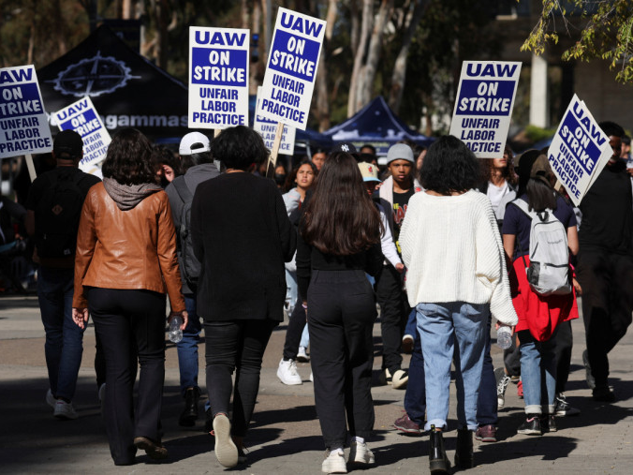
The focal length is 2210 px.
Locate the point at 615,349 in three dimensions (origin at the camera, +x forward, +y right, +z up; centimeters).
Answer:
(2181, 295, -111)

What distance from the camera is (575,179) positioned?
50.5ft

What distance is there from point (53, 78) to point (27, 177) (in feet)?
32.2

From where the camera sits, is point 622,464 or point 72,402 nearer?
point 622,464

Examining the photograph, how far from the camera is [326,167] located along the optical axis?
40.5 ft

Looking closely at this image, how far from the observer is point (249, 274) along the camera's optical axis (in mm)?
12153

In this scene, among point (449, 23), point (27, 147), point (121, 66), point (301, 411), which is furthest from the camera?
point (449, 23)

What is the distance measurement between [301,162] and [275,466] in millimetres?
8519

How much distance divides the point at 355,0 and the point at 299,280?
172ft

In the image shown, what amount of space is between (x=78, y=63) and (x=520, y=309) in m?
21.8

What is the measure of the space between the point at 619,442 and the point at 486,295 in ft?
6.94

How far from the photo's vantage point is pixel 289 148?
21.8 m

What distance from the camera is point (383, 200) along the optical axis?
1644cm

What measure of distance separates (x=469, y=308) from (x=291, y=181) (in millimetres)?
9440

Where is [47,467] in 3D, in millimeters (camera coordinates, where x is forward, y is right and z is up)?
(12248, -1490, -1275)

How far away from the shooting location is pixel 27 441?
44.6ft

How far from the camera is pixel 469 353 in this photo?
1221 centimetres

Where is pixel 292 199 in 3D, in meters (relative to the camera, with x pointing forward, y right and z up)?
(20.64, -0.22, 0.36)

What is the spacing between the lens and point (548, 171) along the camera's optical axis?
14.8 m

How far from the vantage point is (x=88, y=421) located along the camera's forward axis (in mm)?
14932

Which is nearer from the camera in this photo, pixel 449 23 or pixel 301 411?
pixel 301 411

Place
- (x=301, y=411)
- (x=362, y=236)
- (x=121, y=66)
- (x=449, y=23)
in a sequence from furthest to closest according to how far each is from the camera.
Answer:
(x=449, y=23), (x=121, y=66), (x=301, y=411), (x=362, y=236)

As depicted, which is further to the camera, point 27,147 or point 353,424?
point 27,147
